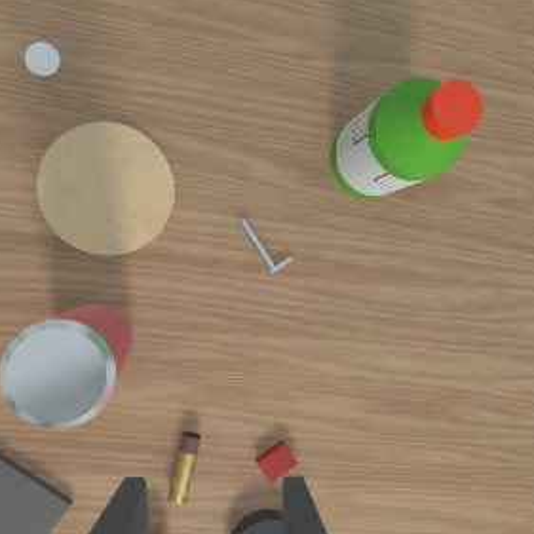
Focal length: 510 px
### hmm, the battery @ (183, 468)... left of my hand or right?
Left.

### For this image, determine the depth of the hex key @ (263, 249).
Around 0.385 metres.

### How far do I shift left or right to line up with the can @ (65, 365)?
Left by 0.078 metres.

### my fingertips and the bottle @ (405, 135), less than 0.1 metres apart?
Nope.

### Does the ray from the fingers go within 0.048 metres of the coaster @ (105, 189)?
Nope.

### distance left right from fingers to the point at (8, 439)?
Left by 0.164 metres.

